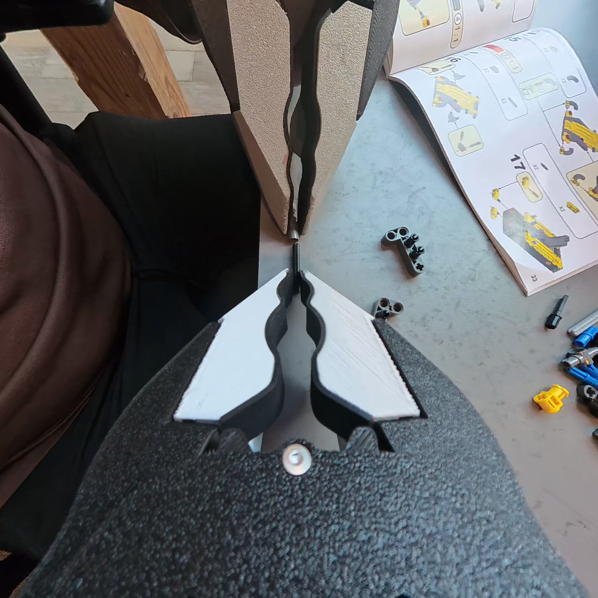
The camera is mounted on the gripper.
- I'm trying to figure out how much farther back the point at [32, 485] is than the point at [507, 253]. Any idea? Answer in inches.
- 1.7 inches.
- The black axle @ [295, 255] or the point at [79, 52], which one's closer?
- The black axle @ [295, 255].
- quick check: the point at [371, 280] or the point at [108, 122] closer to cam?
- The point at [371, 280].
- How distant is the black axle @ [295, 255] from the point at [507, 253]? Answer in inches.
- 5.2 inches.
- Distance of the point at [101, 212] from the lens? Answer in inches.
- 9.4 inches.
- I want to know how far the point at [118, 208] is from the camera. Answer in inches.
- 10.6 inches.
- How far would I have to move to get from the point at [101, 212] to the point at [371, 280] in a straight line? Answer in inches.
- 10.1 inches.
